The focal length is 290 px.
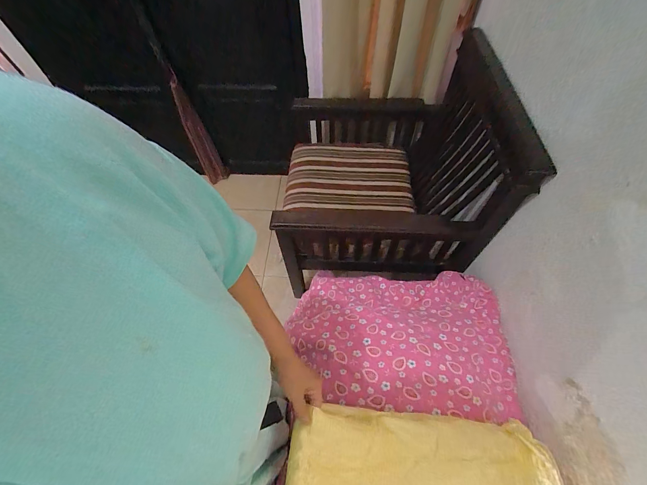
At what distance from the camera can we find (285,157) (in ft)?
5.198

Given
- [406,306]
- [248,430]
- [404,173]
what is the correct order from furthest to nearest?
[404,173]
[406,306]
[248,430]

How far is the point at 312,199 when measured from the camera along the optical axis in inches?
42.82

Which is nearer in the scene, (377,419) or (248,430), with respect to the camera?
(248,430)

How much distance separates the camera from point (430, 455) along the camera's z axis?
1.581 feet

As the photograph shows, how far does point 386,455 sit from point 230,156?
61.97 inches

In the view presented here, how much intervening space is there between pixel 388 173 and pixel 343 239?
365 millimetres

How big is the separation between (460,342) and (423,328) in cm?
8.2

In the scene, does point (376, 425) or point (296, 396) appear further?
point (376, 425)

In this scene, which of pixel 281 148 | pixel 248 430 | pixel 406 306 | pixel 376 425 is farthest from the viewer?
pixel 281 148

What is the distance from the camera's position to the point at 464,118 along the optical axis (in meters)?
0.911

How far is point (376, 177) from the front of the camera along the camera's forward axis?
3.698ft

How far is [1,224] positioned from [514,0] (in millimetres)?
1195

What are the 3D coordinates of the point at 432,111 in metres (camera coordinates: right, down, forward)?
(0.403, -0.485, 1.067)

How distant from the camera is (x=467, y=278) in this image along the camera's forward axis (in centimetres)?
83.4

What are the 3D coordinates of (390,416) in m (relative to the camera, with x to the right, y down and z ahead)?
(0.117, 0.304, 0.505)

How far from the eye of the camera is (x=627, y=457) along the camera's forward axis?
440mm

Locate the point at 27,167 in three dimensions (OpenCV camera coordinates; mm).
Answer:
(-141, -36, 138)

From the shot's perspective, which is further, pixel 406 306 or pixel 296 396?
pixel 406 306

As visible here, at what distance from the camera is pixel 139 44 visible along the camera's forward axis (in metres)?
1.201

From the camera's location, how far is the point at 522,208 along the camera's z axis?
0.709 metres

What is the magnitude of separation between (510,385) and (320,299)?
1.613ft

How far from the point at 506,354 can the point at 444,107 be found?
31.94 inches
